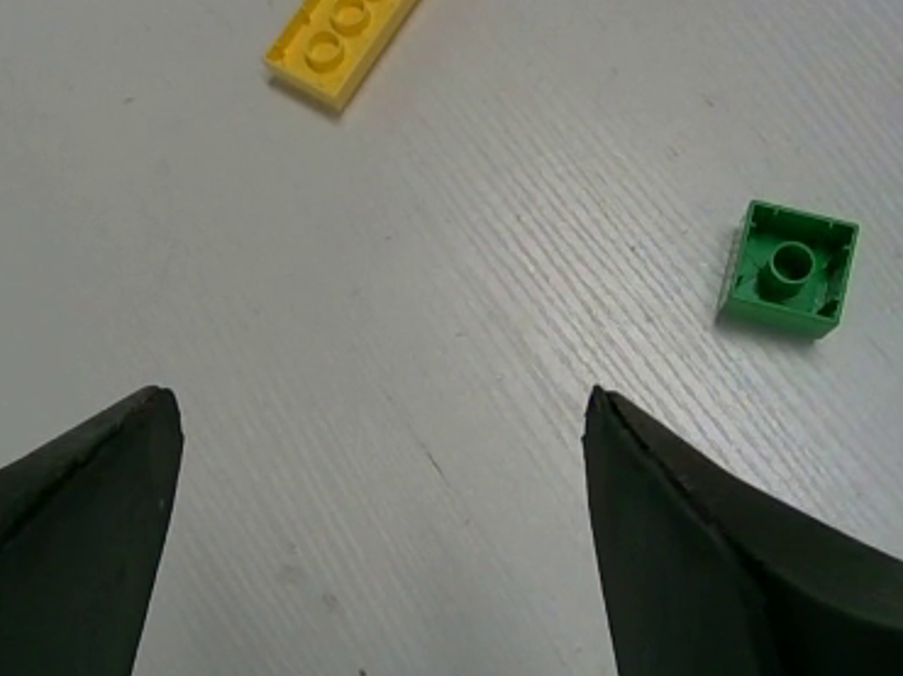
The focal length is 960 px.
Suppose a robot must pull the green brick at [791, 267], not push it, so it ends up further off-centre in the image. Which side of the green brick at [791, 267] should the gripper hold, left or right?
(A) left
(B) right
(B)
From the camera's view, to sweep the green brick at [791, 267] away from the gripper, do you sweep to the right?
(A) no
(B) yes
(B)
